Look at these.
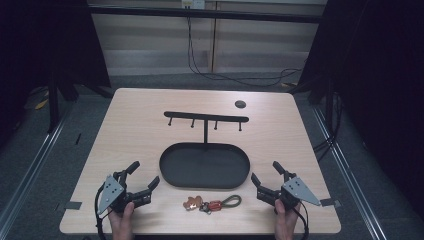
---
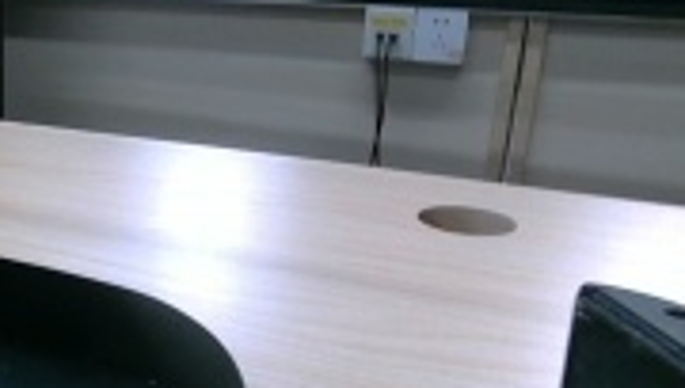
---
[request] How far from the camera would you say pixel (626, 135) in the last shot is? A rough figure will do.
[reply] 140 cm
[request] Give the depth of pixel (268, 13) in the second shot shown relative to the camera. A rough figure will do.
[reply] 153 cm
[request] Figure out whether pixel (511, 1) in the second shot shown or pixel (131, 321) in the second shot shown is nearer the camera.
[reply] Pixel (131, 321) in the second shot shown
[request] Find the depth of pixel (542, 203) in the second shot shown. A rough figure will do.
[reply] 49 cm
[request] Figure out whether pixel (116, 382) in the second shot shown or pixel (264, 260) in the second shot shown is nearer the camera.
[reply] Pixel (116, 382) in the second shot shown
